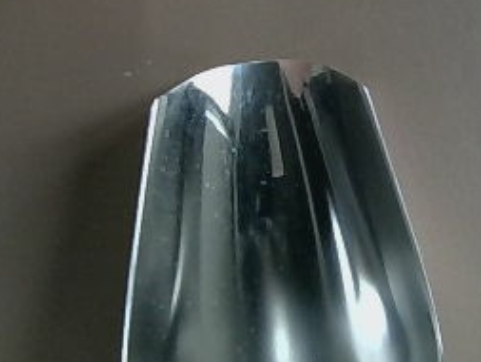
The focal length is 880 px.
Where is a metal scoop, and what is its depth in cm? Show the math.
Pixel: (282, 341)
Edge pixels: (126, 337), (438, 337)
Size in the image = 438 - 126 = 312 px
Physical size: about 9.7 cm
Distance from the camera = focal length * physical size / size in the image = 880 * 9.7 / 312 = 27.4 cm
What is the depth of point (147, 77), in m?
0.306
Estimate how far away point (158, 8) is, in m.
0.305
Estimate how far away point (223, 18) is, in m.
0.306
